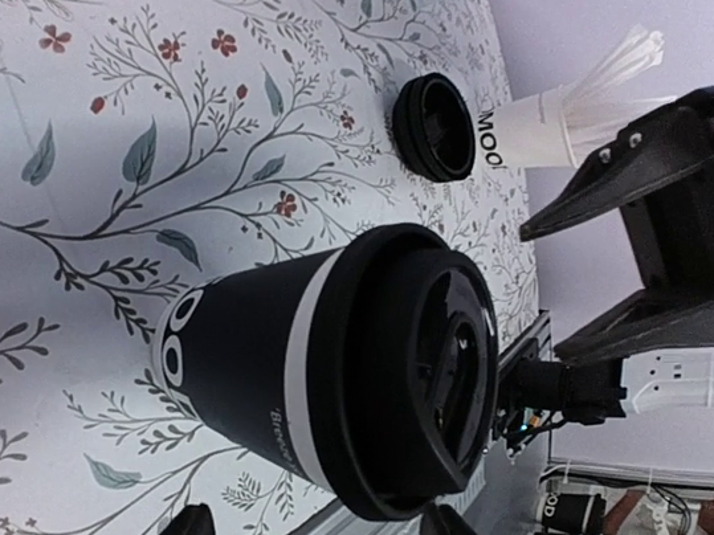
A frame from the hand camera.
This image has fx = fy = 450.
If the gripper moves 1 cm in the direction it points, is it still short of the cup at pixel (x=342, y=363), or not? yes
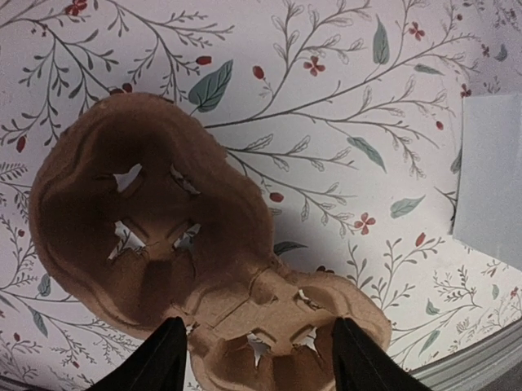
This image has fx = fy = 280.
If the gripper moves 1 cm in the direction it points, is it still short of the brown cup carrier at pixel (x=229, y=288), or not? yes
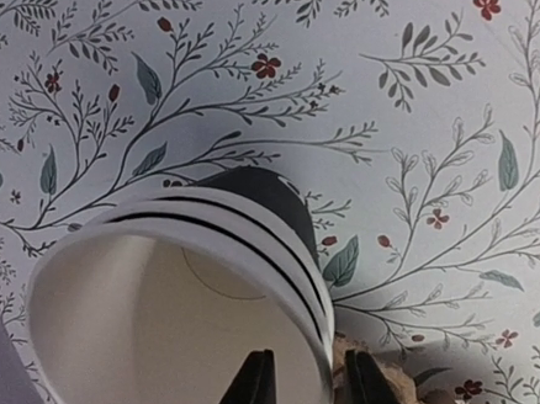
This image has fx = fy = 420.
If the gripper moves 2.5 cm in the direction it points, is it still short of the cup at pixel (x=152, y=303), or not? yes
